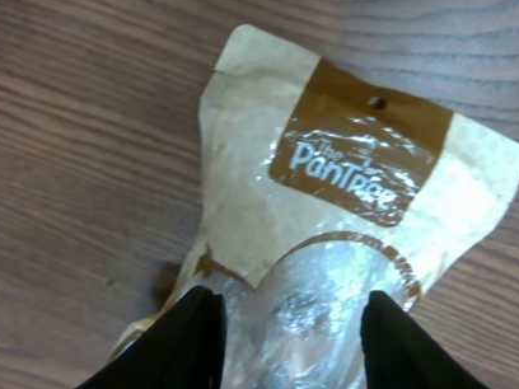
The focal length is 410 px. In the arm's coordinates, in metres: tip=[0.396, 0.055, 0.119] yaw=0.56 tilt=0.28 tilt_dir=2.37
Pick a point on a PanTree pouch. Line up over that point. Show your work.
PanTree pouch: pixel (360, 182)
Spot straight below the gripper: (303, 198)
Offset right in the picture ≈ 0.027 m
Offset up in the picture ≈ 0.007 m
Picture right, in the arm's axes = (cos(yaw), sin(yaw)) = (cos(0.56), sin(0.56)) = (0.847, 0.531)
Picture up, in the arm's axes = (-sin(yaw), cos(yaw)) = (-0.531, 0.847)
Move = offset right × picture right + offset up × picture up = 0.027 × (0.847, 0.531) + 0.007 × (-0.531, 0.847) = (0.019, 0.020) m
New position = tip + move = (0.396, 0.055) + (0.019, 0.020) = (0.415, 0.075) m
Distance to move = √(0.019² + 0.020²) = 0.028 m
Lined up before the move (within 0.02 m)? 0.028 ≥ 0.02, so no
